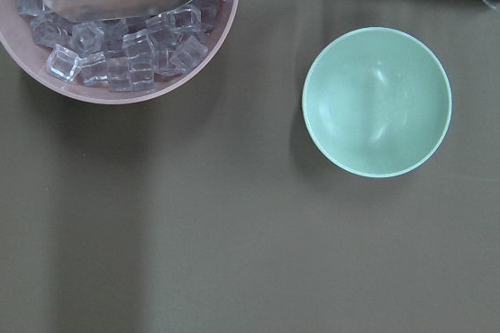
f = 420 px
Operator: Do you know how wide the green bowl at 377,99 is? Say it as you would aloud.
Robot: fourteen centimetres
